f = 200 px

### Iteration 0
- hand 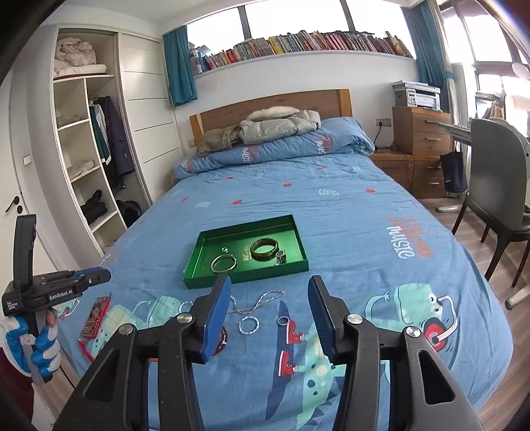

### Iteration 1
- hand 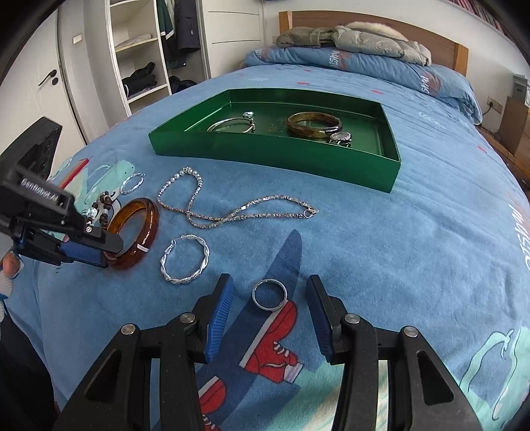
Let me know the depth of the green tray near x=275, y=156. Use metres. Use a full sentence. The distance from the camera to the green tray near x=275, y=156 is 0.2 m.
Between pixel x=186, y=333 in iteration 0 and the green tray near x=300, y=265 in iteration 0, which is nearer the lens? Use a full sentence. The green tray near x=300, y=265 in iteration 0 and pixel x=186, y=333 in iteration 0 differ in depth, and the closer of them is pixel x=186, y=333 in iteration 0.
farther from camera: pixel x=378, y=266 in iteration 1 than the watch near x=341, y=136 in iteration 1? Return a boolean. false
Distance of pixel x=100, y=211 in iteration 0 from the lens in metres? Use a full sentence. Along the camera's viewing axis, pixel x=100, y=211 in iteration 0 is 1.1 m out.
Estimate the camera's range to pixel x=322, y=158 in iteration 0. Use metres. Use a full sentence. The depth of pixel x=322, y=158 in iteration 0 is 1.3 m.
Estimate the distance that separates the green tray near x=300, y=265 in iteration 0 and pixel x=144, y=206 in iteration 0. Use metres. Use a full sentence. The green tray near x=300, y=265 in iteration 0 and pixel x=144, y=206 in iteration 0 sit about 1.7 m from each other.
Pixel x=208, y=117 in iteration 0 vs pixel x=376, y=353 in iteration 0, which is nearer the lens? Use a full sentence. Between pixel x=208, y=117 in iteration 0 and pixel x=376, y=353 in iteration 0, the one closer to the camera is pixel x=376, y=353 in iteration 0.
